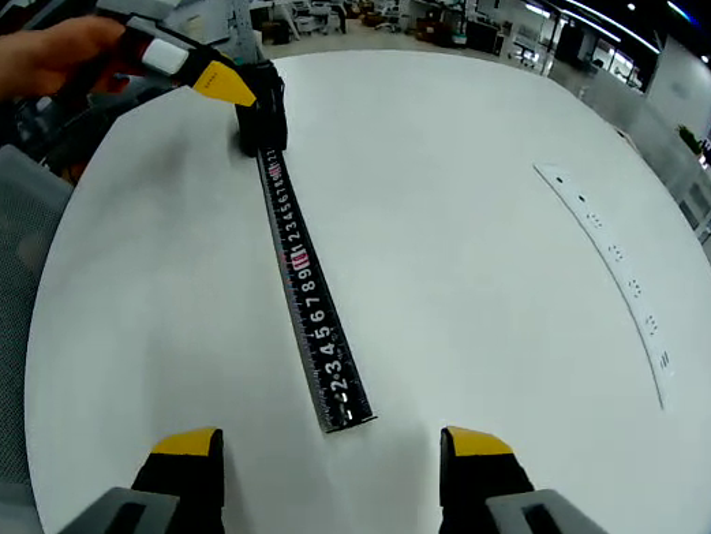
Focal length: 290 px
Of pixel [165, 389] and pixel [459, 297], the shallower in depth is pixel [165, 389].
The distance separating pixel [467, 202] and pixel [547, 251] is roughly three inches.
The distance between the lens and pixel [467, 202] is nine inches.
